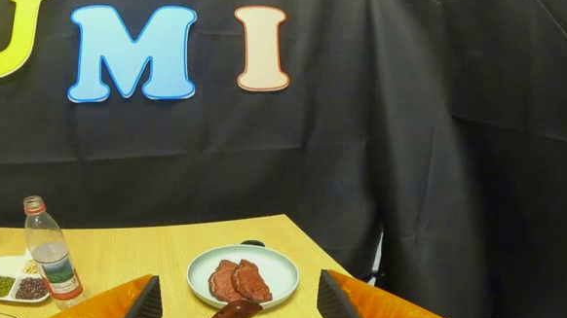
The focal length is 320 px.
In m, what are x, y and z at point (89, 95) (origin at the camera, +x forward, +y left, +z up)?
(0.654, 0.476, 0.177)

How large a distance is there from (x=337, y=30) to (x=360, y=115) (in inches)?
11.78

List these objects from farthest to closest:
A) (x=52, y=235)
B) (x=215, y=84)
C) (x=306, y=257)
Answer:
(x=215, y=84) → (x=306, y=257) → (x=52, y=235)

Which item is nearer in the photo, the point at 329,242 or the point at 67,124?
the point at 67,124

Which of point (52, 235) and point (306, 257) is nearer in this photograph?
point (52, 235)

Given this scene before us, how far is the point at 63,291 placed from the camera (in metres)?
0.336

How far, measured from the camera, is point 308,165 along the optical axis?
915 millimetres

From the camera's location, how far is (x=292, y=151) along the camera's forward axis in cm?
89.9

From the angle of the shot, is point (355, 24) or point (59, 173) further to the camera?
point (355, 24)

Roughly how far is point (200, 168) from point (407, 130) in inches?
22.51

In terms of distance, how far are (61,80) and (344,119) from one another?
2.569ft

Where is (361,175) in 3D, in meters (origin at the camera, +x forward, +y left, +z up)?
(0.911, -0.234, -0.056)

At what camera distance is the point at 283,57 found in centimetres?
84.1

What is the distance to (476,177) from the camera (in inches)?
26.53

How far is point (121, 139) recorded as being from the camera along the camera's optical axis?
70.8 centimetres

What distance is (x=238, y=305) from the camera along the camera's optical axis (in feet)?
0.763

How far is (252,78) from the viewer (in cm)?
81.3

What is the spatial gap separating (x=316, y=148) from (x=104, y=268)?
650mm

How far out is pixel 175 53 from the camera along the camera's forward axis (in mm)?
725

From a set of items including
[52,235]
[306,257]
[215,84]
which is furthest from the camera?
[215,84]

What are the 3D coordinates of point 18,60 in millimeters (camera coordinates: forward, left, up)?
(547, 667, 285)

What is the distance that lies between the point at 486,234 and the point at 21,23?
1.340 meters

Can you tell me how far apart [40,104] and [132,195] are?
0.369 metres
